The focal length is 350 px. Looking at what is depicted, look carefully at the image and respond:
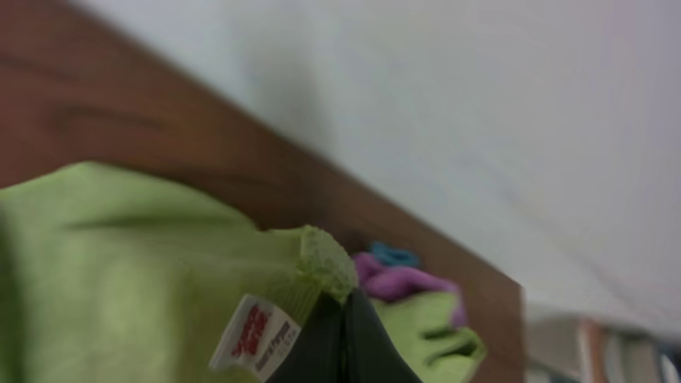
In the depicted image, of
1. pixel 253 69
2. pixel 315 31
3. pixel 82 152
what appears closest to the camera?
pixel 82 152

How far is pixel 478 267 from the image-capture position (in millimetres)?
615

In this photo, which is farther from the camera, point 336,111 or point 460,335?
point 336,111

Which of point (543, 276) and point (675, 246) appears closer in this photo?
point (675, 246)

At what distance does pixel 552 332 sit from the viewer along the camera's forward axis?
31.83 inches

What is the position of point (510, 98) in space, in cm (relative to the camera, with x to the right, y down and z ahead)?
(18.3, -9.7, 36.2)

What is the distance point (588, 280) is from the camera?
66.4 cm

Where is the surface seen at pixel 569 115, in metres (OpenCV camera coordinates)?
(0.251, -0.080, 0.370)

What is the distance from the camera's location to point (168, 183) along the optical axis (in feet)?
1.037

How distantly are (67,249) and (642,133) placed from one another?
22.09 inches

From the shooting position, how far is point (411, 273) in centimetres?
36.5

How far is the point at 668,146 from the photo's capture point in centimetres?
38.1

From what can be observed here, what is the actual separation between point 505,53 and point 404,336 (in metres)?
0.284

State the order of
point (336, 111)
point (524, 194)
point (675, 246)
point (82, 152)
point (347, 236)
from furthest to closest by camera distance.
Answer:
1. point (675, 246)
2. point (524, 194)
3. point (347, 236)
4. point (336, 111)
5. point (82, 152)

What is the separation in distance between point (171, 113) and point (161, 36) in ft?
0.269

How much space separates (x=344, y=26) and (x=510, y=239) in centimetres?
45.3

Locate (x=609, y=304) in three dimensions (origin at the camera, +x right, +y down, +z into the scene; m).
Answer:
(0.589, 0.249, 0.739)

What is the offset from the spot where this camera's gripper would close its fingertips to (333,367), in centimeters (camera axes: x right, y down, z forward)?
(0.0, -0.4, -3.5)

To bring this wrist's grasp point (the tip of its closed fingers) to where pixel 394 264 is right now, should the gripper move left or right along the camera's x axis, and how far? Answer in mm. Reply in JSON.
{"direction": "right", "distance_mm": 64}

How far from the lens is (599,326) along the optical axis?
846 millimetres

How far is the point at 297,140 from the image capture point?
43.2 cm

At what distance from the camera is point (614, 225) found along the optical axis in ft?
1.672

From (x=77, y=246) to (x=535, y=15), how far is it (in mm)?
419

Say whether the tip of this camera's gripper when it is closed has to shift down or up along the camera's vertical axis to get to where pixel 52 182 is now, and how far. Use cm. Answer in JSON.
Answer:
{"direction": "up", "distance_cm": 4.1}

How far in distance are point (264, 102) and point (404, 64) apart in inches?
6.58

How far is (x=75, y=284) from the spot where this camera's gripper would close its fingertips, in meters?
0.264

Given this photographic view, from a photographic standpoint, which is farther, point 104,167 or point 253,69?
point 253,69
